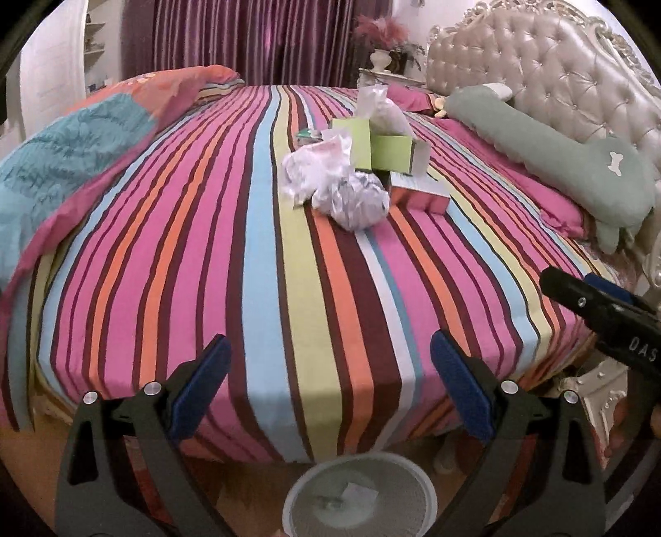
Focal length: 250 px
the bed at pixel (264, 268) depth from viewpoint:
228 mm
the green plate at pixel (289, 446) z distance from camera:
not in view
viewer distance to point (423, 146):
324 mm
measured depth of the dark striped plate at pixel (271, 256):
not in this picture
